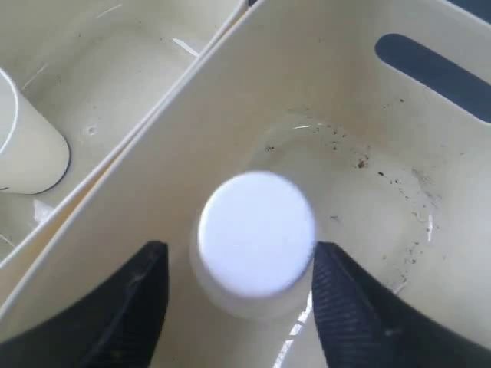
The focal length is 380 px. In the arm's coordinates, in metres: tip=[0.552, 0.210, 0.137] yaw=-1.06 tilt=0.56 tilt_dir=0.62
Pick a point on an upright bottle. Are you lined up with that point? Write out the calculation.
Upright bottle: pixel (255, 238)
Spot straight below the gripper: (242, 267)
Gap right in the image ≈ 0.004 m
Gap up in the image ≈ 0.009 m
Image right, in the arm's axes = (cos(yaw), sin(yaw)) = (cos(-1.06), sin(-1.06)) = (0.489, -0.872)
Image up, in the arm's axes = (-sin(yaw), cos(yaw)) = (0.872, 0.489)
Move = gap right · image right + gap up · image up = 0.004 · (0.489, -0.872) + 0.009 · (0.872, 0.489) = (0.010, 0.001) m
Target = tip + move = (0.552, 0.210) + (0.010, 0.001) = (0.562, 0.211) m
Length of the move = √(0.010² + 0.001²) = 0.010 m
Lined up (within 0.02 m)? 0.010 < 0.02, so yes
